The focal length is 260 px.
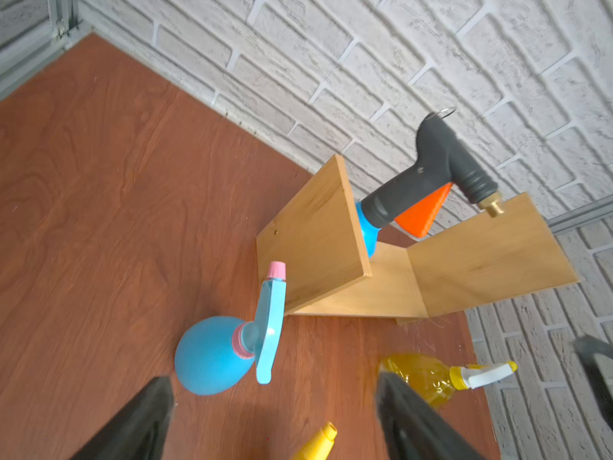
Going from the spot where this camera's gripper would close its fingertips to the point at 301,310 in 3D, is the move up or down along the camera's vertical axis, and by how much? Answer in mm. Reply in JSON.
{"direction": "down", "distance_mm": 54}

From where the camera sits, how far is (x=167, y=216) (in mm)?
381

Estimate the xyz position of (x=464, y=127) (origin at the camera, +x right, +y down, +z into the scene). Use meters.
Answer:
(0.323, -0.198, 0.586)

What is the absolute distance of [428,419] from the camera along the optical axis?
0.230 feet

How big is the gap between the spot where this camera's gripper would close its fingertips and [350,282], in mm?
188

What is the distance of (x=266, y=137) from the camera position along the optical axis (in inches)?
24.58

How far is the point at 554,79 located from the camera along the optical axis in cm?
50.8

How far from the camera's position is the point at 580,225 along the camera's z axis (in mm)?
742

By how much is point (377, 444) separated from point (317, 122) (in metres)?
0.593

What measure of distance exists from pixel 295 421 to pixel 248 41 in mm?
606

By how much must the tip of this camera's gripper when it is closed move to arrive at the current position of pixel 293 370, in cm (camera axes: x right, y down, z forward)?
(-1.2, 15.6, 31.1)

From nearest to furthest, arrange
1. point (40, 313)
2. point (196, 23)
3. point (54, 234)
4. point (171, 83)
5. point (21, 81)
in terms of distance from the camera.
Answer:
point (40, 313) → point (54, 234) → point (21, 81) → point (196, 23) → point (171, 83)

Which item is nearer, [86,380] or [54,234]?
[86,380]

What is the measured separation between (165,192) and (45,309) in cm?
20.9

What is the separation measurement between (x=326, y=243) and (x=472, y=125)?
0.468 meters

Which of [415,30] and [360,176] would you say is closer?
[415,30]

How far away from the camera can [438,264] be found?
0.577m

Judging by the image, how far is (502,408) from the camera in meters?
0.731

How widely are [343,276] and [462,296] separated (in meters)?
0.368

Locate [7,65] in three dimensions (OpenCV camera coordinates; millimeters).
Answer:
(-463, -240, 355)

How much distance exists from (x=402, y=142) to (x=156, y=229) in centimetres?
54.4

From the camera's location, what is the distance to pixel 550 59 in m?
0.484

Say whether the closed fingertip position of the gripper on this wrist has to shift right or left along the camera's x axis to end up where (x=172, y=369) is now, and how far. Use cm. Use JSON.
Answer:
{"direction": "left", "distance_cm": 15.8}

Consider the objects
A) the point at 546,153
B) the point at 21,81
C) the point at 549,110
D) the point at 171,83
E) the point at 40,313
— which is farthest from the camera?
the point at 546,153

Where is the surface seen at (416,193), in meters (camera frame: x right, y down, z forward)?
(0.115, -0.036, 0.294)

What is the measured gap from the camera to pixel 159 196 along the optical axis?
1.269ft

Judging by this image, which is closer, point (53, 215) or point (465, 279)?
point (53, 215)
